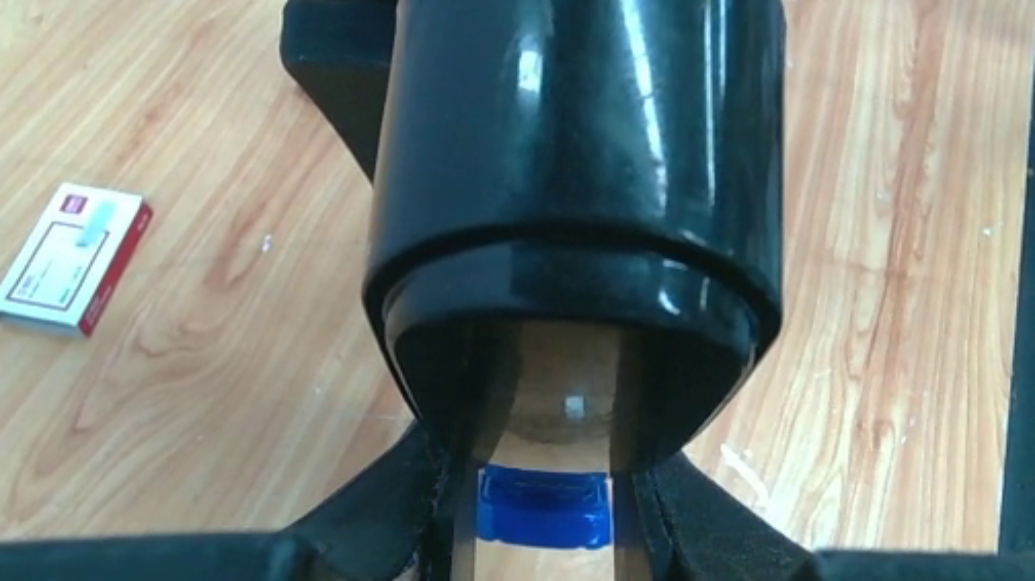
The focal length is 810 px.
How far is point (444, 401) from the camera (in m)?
0.092
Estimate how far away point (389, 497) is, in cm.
9.1
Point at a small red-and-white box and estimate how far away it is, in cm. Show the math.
Pixel: (68, 267)
Edge pixels: (36, 328), (108, 189)
Size in pixels = sqrt((108 - 36)**2 + (328 - 189)**2) = 157 px
Actual size ~ 7.0 cm
Distance from the camera = focal length * actual size / size in pixels = 810 * 7.0 / 157 = 36.1 cm
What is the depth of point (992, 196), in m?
0.439
